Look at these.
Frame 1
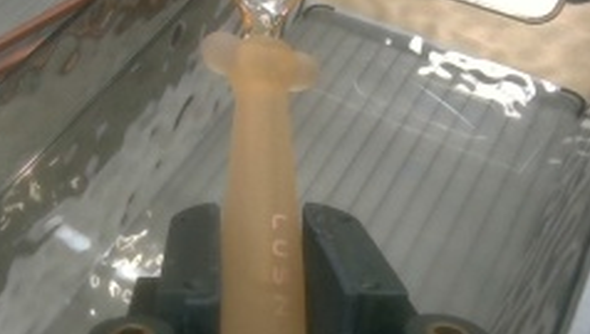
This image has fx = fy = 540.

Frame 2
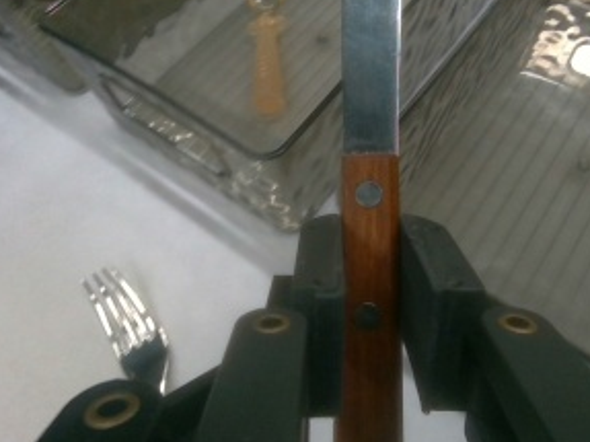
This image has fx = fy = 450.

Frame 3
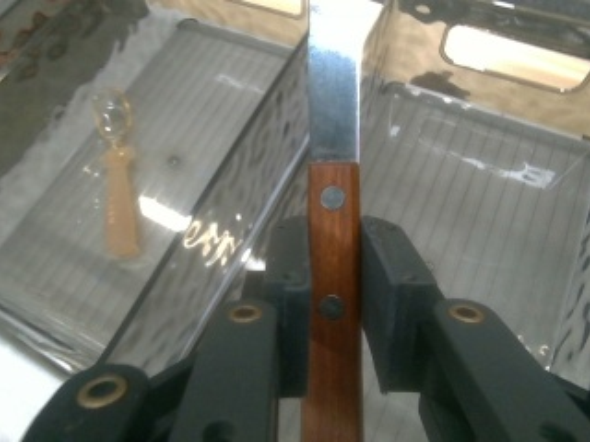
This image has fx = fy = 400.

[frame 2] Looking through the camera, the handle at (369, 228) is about eighty-six millimetres away.
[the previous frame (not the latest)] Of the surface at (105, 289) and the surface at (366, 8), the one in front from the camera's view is the surface at (366, 8).
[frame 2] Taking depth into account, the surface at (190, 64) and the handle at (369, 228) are two hundred sixty-two millimetres apart.
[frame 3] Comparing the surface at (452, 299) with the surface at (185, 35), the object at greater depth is the surface at (185, 35).
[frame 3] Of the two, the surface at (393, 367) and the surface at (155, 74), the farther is the surface at (155, 74).
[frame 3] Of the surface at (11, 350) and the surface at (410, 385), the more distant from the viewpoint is the surface at (11, 350).
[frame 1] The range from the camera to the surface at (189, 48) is two hundred thirty-six millimetres.
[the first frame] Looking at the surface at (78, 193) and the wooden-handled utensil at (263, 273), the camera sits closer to the wooden-handled utensil at (263, 273).
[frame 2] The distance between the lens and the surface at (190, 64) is three hundred nine millimetres.
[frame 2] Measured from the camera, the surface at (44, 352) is two hundred thirty-four millimetres away.
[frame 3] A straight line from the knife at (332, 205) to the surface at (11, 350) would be two hundred forty-seven millimetres long.
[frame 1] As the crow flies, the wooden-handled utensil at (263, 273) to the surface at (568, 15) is two hundred thirty millimetres.
